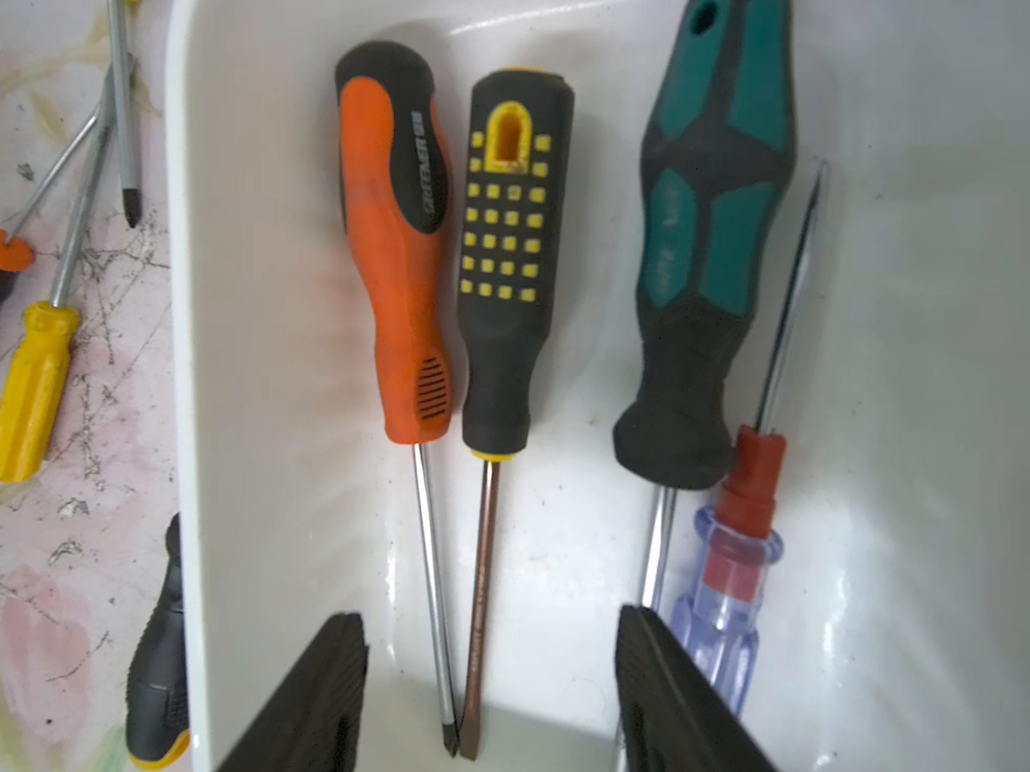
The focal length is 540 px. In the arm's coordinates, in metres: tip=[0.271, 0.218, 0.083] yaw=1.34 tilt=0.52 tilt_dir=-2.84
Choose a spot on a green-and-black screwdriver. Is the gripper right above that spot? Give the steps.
Green-and-black screwdriver: pixel (708, 219)
Spot straight below the gripper: (551, 510)
Error right in the picture ≈ 0.039 m
Error up in the picture ≈ 0.073 m
Picture right, in the arm's axes = (cos(yaw), sin(yaw)) = (cos(1.34), sin(1.34)) = (0.229, 0.973)
Picture up, in the arm's axes = (-sin(yaw), cos(yaw)) = (-0.973, 0.229)
Move = error right · picture right + error up · picture up = 0.039 · (0.229, 0.973) + 0.073 · (-0.973, 0.229) = (-0.062, 0.055) m
New position = tip + move = (0.271, 0.218) + (-0.062, 0.055) = (0.209, 0.273) m
Length of the move = √((-0.062)² + 0.055²) = 0.083 m
Lined up (within 0.02 m)? 0.083 ≥ 0.02, so no
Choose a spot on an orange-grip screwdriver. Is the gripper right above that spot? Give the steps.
Orange-grip screwdriver: pixel (398, 239)
Spot straight below the gripper: (551, 510)
Error right in the picture ≈ -0.034 m
Error up in the picture ≈ 0.072 m
Picture right, in the arm's axes = (cos(yaw), sin(yaw)) = (cos(1.34), sin(1.34)) = (0.229, 0.973)
Picture up, in the arm's axes = (-sin(yaw), cos(yaw)) = (-0.973, 0.229)
Move = error right · picture right + error up · picture up = -0.034 · (0.229, 0.973) + 0.072 · (-0.973, 0.229) = (-0.078, -0.017) m
New position = tip + move = (0.271, 0.218) + (-0.078, -0.017) = (0.193, 0.201) m
Length of the move = √((-0.078)² + (-0.017)²) = 0.080 m
Lined up (within 0.02 m)? 0.080 ≥ 0.02, so no
